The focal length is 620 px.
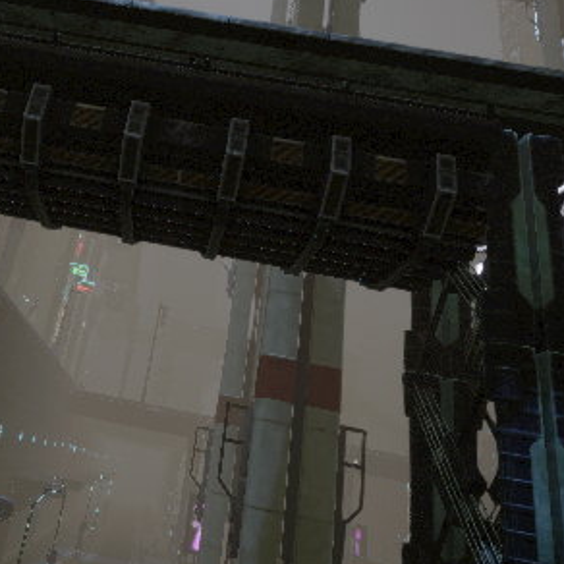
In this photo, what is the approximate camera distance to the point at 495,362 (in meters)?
8.27

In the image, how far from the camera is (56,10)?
23.8 feet

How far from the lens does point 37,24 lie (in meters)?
7.58

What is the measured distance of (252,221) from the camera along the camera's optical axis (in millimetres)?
8495

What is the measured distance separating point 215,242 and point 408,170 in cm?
287

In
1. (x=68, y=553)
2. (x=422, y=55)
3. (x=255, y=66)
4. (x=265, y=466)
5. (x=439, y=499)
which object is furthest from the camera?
(x=68, y=553)

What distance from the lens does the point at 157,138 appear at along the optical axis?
7.70 m

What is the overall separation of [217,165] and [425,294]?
472cm

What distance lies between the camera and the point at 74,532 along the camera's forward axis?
213 ft

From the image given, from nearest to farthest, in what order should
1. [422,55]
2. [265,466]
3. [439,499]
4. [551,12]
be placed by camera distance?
[422,55], [439,499], [265,466], [551,12]

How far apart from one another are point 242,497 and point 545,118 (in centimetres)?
1186

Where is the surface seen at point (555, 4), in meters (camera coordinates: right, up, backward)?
(15.78, 16.48, -37.31)

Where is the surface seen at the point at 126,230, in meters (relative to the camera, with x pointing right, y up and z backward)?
(-2.36, 0.79, -9.14)

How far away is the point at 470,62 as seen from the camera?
7738 mm

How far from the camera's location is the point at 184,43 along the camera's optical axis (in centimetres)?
782

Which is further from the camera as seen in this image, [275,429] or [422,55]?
[275,429]

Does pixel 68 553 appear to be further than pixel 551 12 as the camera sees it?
Yes

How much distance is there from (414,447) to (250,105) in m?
5.78

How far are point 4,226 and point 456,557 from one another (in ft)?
189

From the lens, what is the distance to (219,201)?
26.8ft

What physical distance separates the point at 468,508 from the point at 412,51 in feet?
18.2

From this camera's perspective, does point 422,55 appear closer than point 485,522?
Yes

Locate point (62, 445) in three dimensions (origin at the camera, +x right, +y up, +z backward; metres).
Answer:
(-22.37, -16.00, -63.73)
